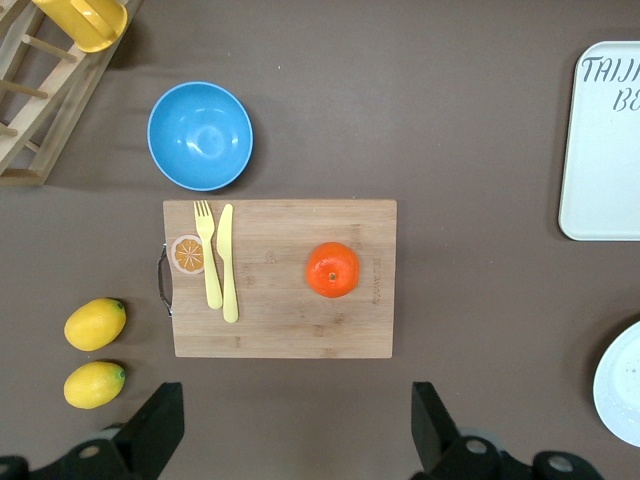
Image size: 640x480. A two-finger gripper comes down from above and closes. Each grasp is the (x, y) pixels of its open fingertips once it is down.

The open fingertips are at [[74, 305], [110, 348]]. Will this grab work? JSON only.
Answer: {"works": true}

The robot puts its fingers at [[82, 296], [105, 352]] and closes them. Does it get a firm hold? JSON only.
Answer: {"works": true}

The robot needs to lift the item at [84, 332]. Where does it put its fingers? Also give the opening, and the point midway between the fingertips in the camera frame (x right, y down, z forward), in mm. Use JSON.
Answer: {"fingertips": [[81, 298], [117, 345]], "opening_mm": 85, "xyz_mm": [-324, 113, 557]}

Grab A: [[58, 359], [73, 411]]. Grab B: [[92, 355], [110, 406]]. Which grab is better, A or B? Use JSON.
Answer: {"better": "B", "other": "slips"}

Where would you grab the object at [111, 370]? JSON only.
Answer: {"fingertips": [[75, 361], [118, 402]]}

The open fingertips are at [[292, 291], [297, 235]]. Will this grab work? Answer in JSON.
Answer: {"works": false, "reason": "misses"}

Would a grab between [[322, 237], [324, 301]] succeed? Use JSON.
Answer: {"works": true}

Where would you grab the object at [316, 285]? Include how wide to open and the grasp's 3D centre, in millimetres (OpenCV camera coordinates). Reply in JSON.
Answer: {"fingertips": [[299, 270], [365, 268]], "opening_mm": 90, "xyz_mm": [12, 34, 528]}

